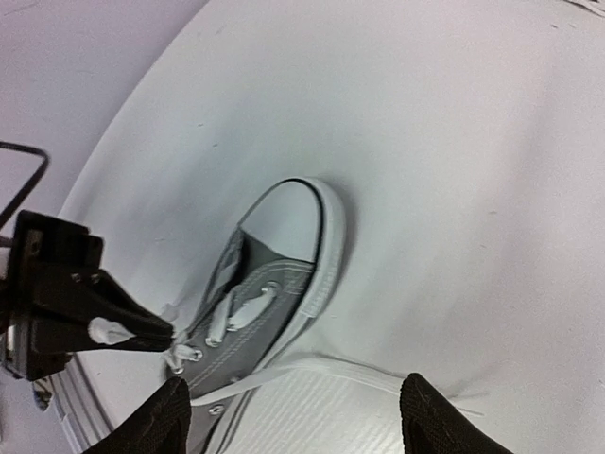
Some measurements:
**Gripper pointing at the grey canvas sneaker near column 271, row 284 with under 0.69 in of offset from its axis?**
Nope

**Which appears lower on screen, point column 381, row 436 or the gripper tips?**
Point column 381, row 436

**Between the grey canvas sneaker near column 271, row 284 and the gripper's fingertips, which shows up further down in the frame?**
The gripper's fingertips

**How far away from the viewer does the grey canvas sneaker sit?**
Roughly 7.7 in

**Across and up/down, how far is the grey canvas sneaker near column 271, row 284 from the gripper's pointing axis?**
Left 0.6 in, then down 1.2 in

